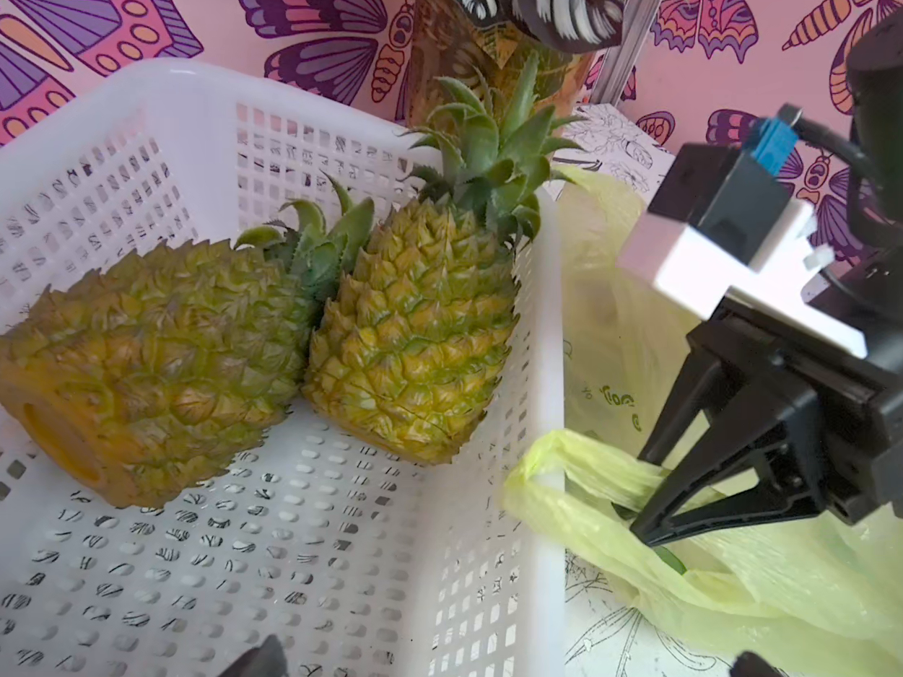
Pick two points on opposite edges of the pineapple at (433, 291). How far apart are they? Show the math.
True size: about 23.6 cm
Opposite edges: (369, 441), (535, 57)
Size in pixels = sqrt((535 - 369)^2 + (441 - 57)^2) = 418 px
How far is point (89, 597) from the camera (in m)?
0.220
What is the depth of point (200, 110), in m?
0.306
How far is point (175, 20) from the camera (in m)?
0.384
